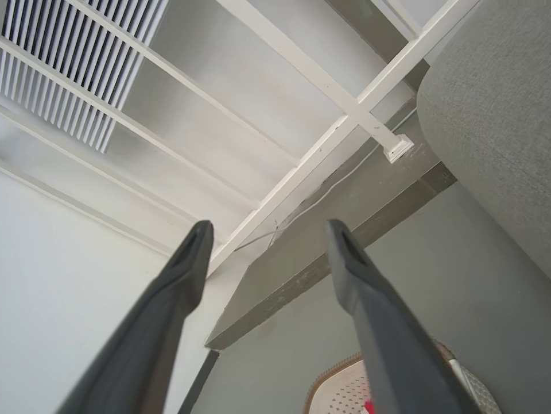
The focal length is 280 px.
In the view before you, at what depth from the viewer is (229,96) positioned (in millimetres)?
914

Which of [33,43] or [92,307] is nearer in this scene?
[33,43]

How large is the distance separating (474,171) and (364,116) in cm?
45.0

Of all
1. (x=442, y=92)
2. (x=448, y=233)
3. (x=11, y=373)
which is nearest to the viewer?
(x=442, y=92)

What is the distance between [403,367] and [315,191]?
3.258 ft

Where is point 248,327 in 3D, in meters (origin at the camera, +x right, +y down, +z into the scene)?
(-0.095, 0.432, 1.002)

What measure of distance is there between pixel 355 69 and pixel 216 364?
115.8cm

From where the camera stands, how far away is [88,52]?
0.67 metres

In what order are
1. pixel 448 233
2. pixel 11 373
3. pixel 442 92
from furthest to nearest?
pixel 11 373, pixel 448 233, pixel 442 92

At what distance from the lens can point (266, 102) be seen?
3.030 feet

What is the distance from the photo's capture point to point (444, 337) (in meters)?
0.49

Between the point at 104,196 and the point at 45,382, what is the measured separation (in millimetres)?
640

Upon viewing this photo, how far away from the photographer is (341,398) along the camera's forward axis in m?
0.46

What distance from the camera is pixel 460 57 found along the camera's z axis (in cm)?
32.0

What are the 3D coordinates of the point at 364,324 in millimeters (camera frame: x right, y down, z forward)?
(23, 30, 73)

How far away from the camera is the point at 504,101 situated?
0.800 feet

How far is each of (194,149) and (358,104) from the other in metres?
0.60

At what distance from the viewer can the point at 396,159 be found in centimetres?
74.5

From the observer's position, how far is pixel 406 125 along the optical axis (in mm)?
792

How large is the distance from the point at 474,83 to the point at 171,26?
82.6 cm

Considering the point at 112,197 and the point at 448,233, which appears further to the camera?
the point at 112,197

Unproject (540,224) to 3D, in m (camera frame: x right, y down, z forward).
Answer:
(0.195, 0.013, 0.210)
